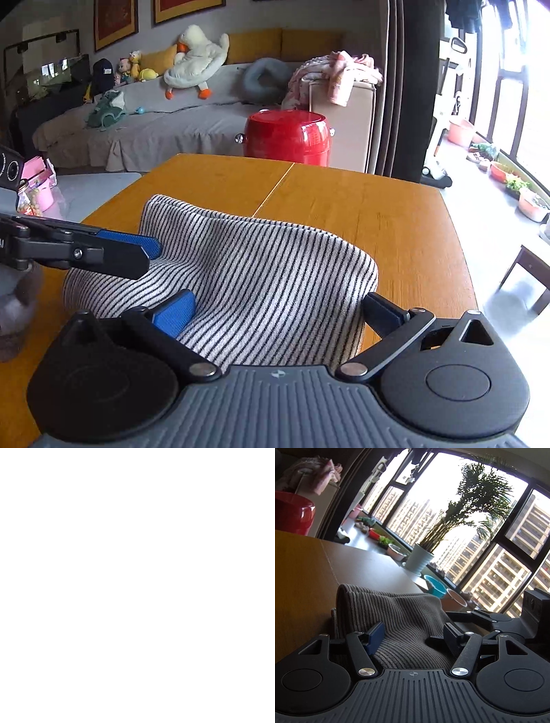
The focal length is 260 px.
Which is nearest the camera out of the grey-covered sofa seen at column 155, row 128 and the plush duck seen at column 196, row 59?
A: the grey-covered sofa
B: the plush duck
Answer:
A
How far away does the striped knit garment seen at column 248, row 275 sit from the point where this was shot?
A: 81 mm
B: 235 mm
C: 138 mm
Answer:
C
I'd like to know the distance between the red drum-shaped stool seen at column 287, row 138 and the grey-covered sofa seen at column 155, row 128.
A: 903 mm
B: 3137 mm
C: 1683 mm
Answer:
A
